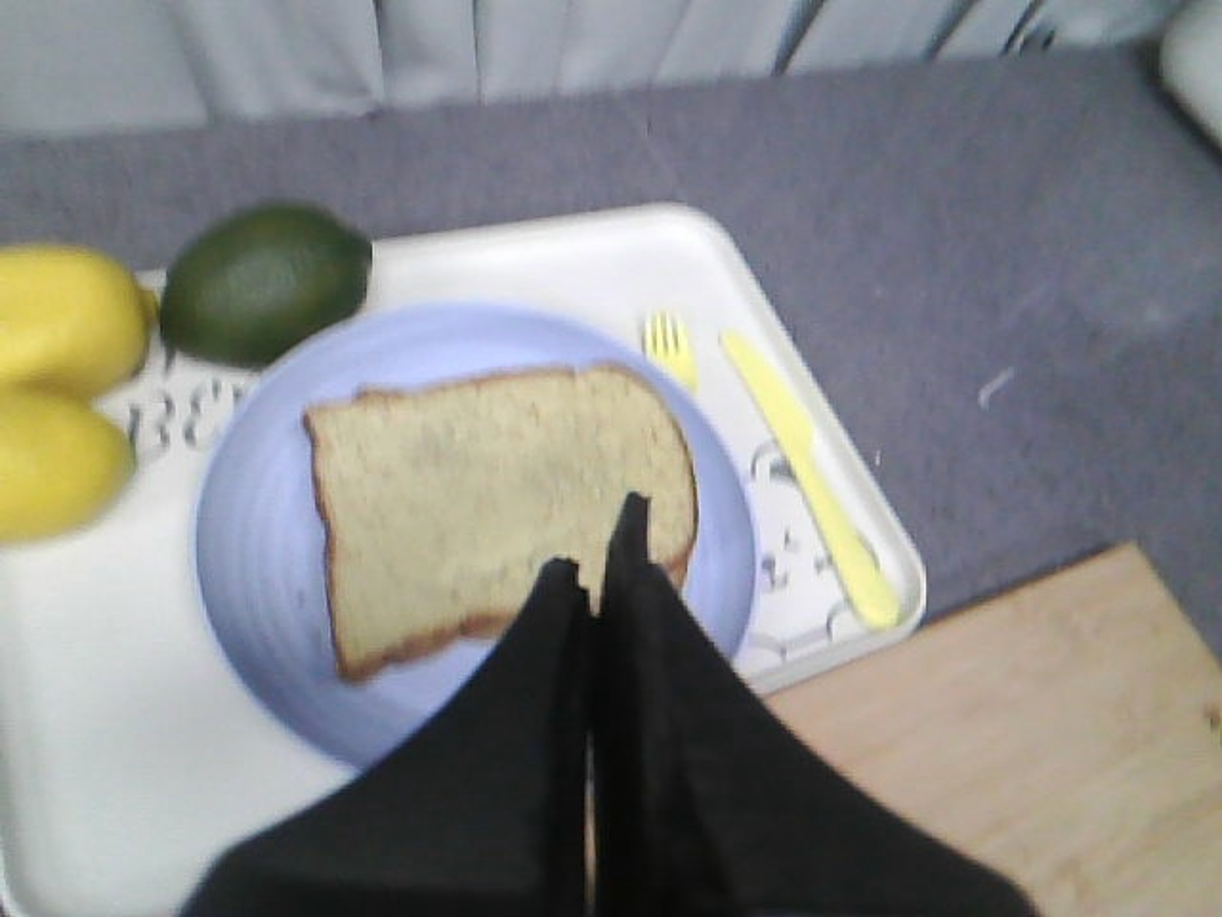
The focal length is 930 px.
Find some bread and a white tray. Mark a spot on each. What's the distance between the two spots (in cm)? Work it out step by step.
Bread: at (455, 486), depth ≈ 35.2 cm
White tray: at (142, 759), depth ≈ 32.8 cm
Difference across the image ≈ 13.9 cm
Depth difference = 35.2 - 32.8 = 2.4 cm
Total distance = √(difference across the image² + depth difference²) = √(13.9² + 2.4²) = 14.1 cm
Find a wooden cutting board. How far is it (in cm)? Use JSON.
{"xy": [1041, 726], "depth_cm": 41.8}
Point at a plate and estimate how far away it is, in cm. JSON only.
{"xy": [260, 568], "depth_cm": 36.9}
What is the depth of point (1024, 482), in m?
0.509
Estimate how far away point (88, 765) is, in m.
0.323
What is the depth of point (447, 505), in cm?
34.8
